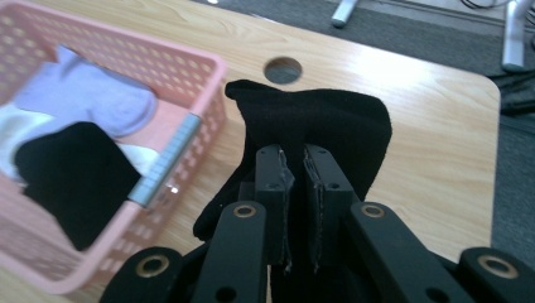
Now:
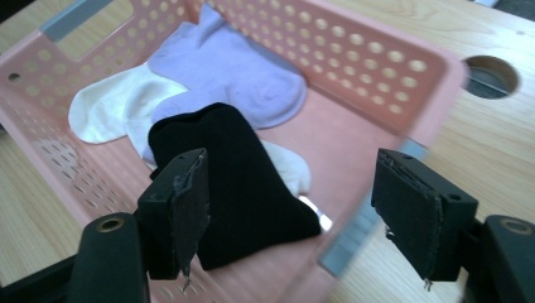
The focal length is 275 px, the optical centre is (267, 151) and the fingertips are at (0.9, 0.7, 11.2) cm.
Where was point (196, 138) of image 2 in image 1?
[57, 151]
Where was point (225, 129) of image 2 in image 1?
[83, 140]
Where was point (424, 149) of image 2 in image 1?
[196, 117]
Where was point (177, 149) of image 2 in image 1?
[42, 162]
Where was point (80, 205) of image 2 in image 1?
out of view
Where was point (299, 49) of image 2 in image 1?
[141, 70]
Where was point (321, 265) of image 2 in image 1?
[130, 200]
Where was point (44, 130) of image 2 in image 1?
out of view
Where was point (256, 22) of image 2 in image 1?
[104, 54]
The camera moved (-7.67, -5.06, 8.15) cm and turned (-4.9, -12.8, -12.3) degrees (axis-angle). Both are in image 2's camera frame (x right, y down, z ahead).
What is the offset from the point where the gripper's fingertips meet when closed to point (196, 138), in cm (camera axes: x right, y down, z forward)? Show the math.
Match in image 1: (57, 151)
Lens distortion: small
Corrected for the turn = (57, 151) rotated by (4.9, 12.8, 12.3) degrees = (146, 95)
Parallax in x = 146 - 196 = -50 px
Pixels from centre = 146 - 267 = -121 px
Depth = (focal length * move right - pixels from centre * move ahead) / parallax = (275 * (-7.67) - (-121) * 8.15) / (-50) = (-2109.25 - (-986.15)) / (-50) = -1123.1 / (-50) = 22.5 cm
Right of the camera = (x - centre x) * depth / focal length = (196 - 267) * 22.5 / 275 = -5.8 cm
Down from the camera = (y - centre y) * depth / focal length = (138 - 151) * 22.5 / 275 = -1.1 cm
Offset = (right, down, depth) - fingertips = (-5.8, -1.1, 22.5) - (0.9, 0.7, 11.2) = (-6.7, -1.8, 11.3) cm
If I closed now, would that point be between the fingertips? no
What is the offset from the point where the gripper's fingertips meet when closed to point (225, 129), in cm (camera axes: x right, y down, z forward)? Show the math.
Match in image 1: (83, 140)
Lens distortion: small
Corrected for the turn = (83, 140) rotated by (4.9, 12.8, 12.3) degrees = (168, 90)
Parallax in x = 168 - 225 = -57 px
Pixels from centre = 168 - 267 = -99 px
Depth = (focal length * move right - pixels from centre * move ahead) / parallax = (275 * (-7.67) - (-99) * 8.15) / (-57) = (-2109.25 - (-806.85)) / (-57) = -1302.4 / (-57) = 22.8 cm
Right of the camera = (x - centre x) * depth / focal length = (225 - 267) * 22.8 / 275 = -3.5 cm
Down from the camera = (y - centre y) * depth / focal length = (129 - 151) * 22.8 / 275 = -1.8 cm
Offset = (right, down, depth) - fingertips = (-3.5, -1.8, 22.8) - (0.9, 0.7, 11.2) = (-4.4, -2.5, 11.6) cm
If I closed now, would that point be between the fingertips? no
